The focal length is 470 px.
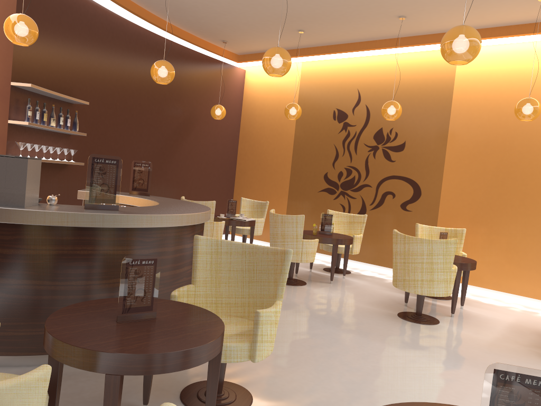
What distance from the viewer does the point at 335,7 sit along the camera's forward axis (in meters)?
6.74

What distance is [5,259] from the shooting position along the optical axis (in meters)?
3.13

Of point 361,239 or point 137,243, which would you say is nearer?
point 137,243

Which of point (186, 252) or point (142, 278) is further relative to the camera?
point (186, 252)

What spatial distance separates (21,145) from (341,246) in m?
4.85

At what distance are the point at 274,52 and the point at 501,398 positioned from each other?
12.8 ft

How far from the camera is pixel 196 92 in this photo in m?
9.36

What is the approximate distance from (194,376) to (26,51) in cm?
457

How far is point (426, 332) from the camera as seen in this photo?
4.99m

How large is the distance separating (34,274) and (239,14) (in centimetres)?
561

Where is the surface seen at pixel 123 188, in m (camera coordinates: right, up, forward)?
(-2.52, 0.25, 8.02)

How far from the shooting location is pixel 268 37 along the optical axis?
851 centimetres

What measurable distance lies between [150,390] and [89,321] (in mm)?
790

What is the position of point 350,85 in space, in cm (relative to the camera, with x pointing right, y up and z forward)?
(151, 220, 882)

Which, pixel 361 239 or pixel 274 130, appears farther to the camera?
pixel 274 130

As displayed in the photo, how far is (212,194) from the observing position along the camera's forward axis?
10.1 m

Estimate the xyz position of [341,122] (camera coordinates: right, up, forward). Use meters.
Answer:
(1.35, 1.53, 8.94)

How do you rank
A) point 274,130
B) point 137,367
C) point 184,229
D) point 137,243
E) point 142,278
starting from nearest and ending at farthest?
1. point 137,367
2. point 142,278
3. point 137,243
4. point 184,229
5. point 274,130

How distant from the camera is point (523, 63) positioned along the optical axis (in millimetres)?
7029

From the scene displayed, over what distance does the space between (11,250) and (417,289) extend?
4.00 metres

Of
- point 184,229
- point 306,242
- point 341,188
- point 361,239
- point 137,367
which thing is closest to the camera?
point 137,367

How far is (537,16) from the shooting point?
632 cm

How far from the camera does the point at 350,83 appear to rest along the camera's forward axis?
8829 millimetres
